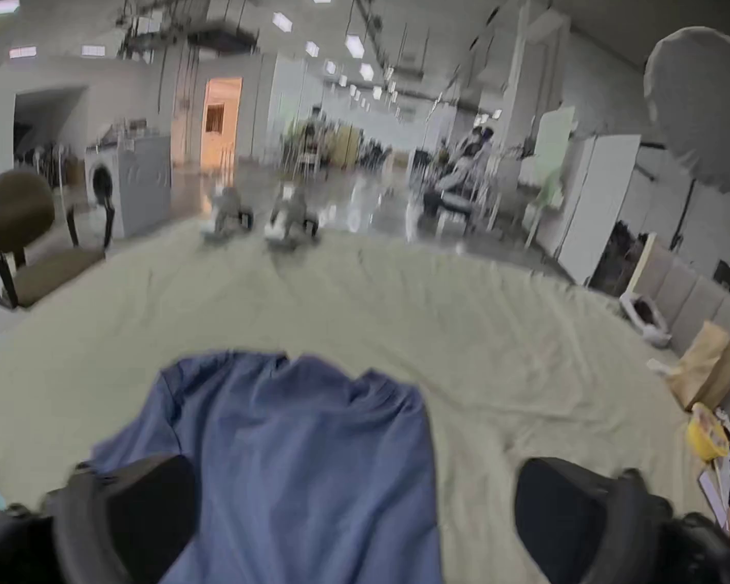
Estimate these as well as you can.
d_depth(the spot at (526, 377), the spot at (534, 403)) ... 6.1cm
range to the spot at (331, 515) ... 21.0cm
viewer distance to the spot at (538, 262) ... 322.9cm
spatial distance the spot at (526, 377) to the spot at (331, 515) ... 42.2cm
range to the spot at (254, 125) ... 584.3cm
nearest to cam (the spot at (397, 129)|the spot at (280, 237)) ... The spot at (280, 237)
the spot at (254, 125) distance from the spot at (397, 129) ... 334.9cm
